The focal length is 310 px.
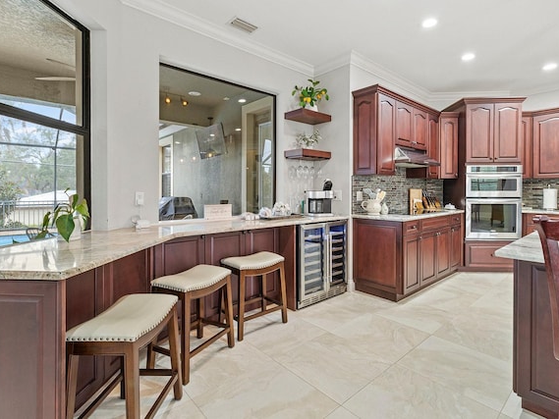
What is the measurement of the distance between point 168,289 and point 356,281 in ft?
8.23

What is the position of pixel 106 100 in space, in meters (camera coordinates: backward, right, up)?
(-2.48, -1.38, 0.87)

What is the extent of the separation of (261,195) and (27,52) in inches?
97.5

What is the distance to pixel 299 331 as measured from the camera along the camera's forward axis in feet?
8.91

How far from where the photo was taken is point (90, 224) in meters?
2.52

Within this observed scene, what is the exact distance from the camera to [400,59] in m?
3.94

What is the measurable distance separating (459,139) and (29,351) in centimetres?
550

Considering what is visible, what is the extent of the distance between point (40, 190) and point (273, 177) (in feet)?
7.75

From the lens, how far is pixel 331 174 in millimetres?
4037

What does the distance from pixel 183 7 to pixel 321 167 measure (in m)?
2.36

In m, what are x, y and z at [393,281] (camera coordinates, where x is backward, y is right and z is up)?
(-3.45, 1.30, -0.82)

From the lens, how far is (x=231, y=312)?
242 centimetres

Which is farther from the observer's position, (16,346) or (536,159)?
(536,159)

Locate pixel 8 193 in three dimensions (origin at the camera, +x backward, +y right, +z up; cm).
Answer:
(-191, -165, 10)

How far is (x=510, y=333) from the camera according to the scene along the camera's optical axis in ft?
8.47

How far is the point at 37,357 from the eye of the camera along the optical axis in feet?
4.09

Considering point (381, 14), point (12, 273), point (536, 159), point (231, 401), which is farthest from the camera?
point (536, 159)

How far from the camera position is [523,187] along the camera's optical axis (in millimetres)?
5133

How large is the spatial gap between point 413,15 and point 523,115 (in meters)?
3.23

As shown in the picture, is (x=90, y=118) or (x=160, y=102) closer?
(x=90, y=118)

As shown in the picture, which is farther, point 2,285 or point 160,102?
point 160,102

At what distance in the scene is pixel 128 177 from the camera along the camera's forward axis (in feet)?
8.76

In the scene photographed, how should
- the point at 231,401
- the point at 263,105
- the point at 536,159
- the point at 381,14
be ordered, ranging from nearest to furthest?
the point at 231,401 < the point at 381,14 < the point at 263,105 < the point at 536,159
